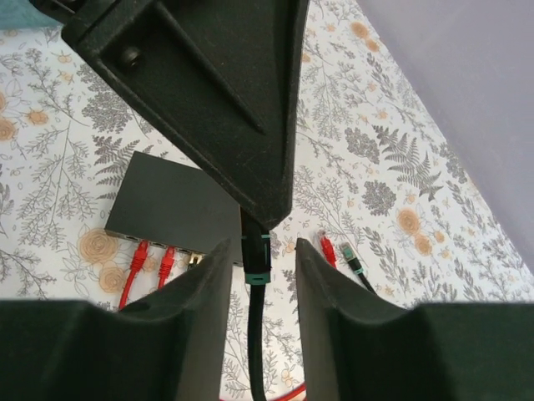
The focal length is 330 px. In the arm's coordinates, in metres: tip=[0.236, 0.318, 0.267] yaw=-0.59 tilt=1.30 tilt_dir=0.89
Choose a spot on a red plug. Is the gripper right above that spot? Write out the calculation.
Red plug: at (327, 246)
Going straight down, the gripper lands at: (264, 246)
Error right in the picture ≈ 0.151 m
Error up in the picture ≈ 0.078 m
Picture right, in the arm's axes = (cos(yaw), sin(yaw)) = (cos(-0.59), sin(-0.59)) = (0.831, -0.556)
Picture up, in the arm's axes = (-sin(yaw), cos(yaw)) = (0.556, 0.831)
Move = error right × picture right + error up × picture up = 0.151 × (0.831, -0.556) + 0.078 × (0.556, 0.831) = (0.169, -0.019) m
New position = tip + move = (0.236, 0.318) + (0.169, -0.019) = (0.405, 0.299) m
Length of the move = √(0.169² + (-0.019)²) = 0.170 m
Lined up (within 0.02 m)? 0.170 ≥ 0.02, so no
